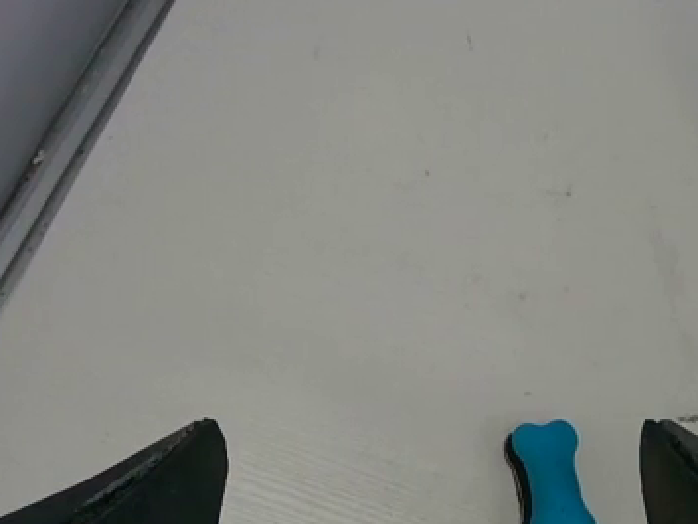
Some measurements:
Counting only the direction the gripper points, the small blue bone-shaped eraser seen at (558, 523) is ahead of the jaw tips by 11 centimetres.
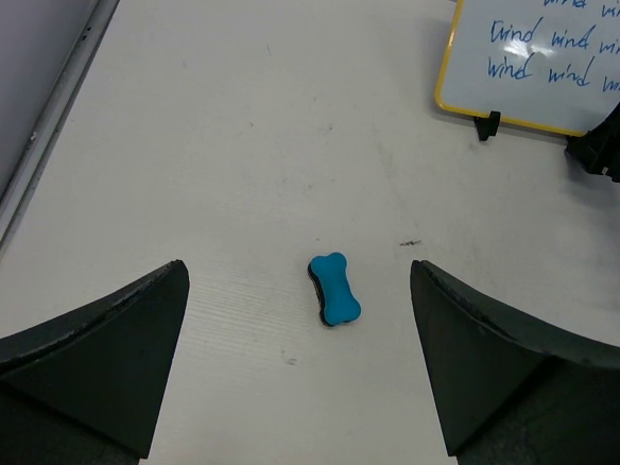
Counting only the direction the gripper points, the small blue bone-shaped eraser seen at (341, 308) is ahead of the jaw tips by 12 centimetres.
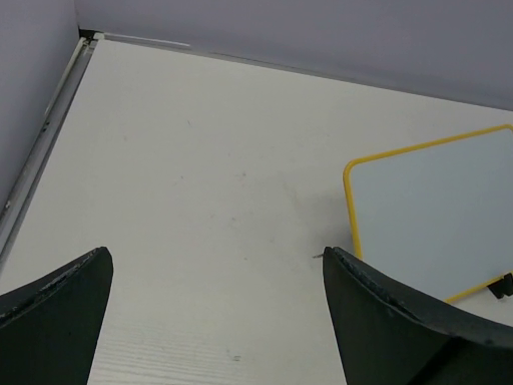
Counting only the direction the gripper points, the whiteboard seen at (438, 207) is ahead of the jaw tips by 24 centimetres.
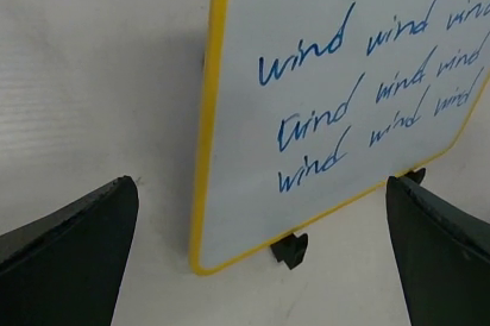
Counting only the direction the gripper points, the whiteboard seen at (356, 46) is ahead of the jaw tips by 12 centimetres.
